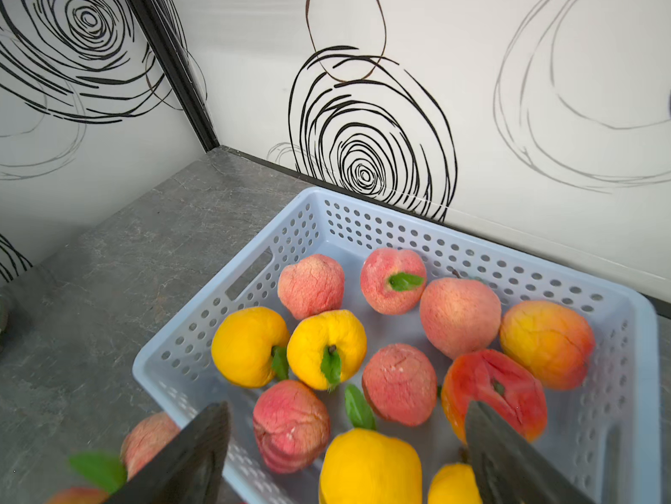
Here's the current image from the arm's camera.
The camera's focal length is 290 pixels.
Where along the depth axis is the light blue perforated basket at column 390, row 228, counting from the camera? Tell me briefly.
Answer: 32.4 centimetres, roughly.
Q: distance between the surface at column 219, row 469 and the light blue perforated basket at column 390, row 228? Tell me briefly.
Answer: Approximately 26.9 centimetres.
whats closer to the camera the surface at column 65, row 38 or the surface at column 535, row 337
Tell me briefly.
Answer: The surface at column 535, row 337 is nearer.
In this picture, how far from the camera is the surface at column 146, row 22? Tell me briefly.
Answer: Estimated at 54.6 centimetres.
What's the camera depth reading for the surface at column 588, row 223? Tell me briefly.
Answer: Its depth is about 31.0 centimetres.
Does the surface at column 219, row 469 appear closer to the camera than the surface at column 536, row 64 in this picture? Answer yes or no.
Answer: yes
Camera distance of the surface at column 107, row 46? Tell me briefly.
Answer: That's 53.0 centimetres.
